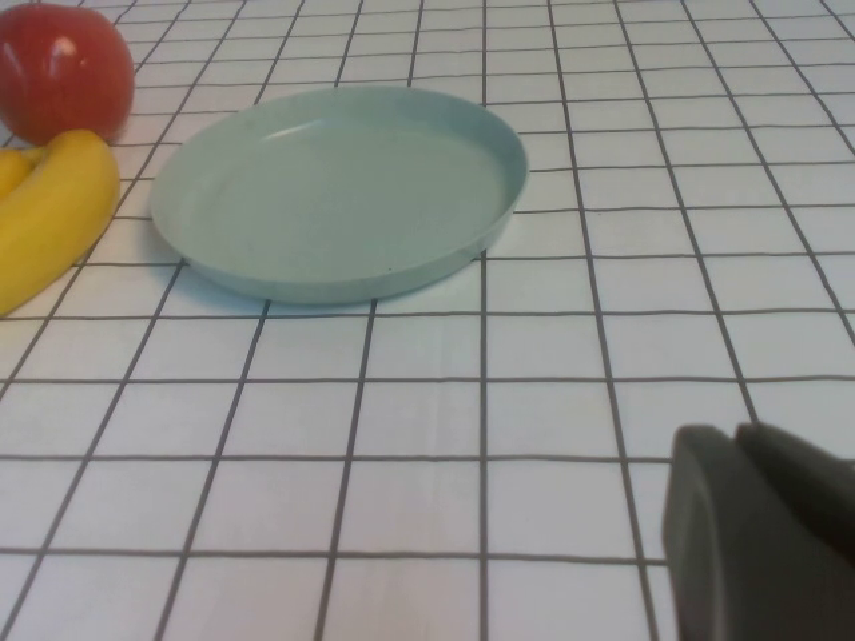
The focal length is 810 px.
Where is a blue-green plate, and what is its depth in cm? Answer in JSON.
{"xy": [330, 194], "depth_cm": 41.9}
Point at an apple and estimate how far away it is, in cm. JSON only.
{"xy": [67, 63], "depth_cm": 42.4}
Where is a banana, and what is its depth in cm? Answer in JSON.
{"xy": [58, 212], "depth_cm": 36.9}
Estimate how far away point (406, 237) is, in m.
0.39
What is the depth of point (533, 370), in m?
0.32
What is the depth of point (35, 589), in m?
0.26
